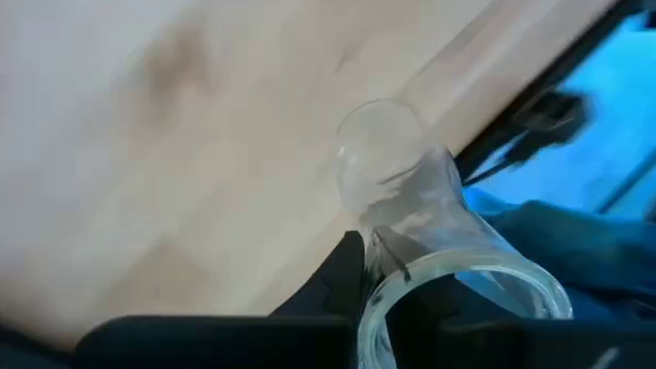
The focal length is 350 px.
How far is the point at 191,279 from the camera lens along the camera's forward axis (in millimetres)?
278

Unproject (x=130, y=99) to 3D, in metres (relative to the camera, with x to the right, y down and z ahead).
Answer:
(-0.124, -0.054, 0.219)

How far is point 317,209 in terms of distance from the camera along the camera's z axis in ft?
0.971

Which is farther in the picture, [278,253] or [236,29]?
[278,253]

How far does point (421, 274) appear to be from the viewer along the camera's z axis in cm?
7.4

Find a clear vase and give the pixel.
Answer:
(403, 192)

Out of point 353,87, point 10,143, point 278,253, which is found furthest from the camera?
point 278,253

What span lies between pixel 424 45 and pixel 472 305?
0.847 feet

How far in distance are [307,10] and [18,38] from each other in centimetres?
16.6

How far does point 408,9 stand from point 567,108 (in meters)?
0.168

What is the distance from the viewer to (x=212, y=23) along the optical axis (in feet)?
0.722

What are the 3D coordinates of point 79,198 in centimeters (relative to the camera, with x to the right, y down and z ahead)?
(-16.3, 1.0, 22.9)

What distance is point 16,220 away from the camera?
0.221m

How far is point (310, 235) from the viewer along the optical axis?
0.303 meters

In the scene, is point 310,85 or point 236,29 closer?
point 236,29

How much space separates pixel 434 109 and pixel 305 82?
4.71 inches

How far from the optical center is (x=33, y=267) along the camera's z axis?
234mm

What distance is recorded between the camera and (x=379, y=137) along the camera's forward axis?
0.959ft
